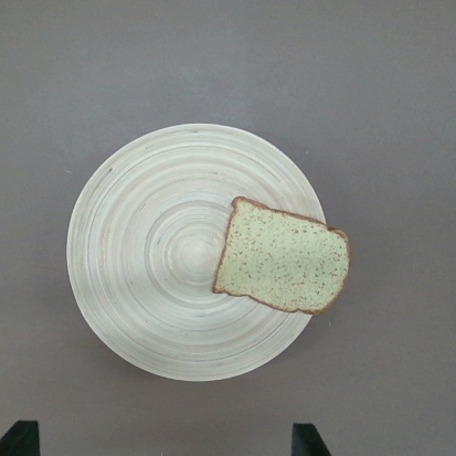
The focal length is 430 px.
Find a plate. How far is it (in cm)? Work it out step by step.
Location: (150, 215)
Edge pixels: (174, 377), (210, 125)
Size in the image = √((210 − 174)² + (377 − 125)²) = 255 px
Physical size ≈ 30.2 cm
Depth = focal length × physical size / size in the image = 430 × 30.2 / 255 = 50.9 cm
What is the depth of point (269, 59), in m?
0.476
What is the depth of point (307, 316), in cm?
51.7
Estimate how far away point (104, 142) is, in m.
0.494
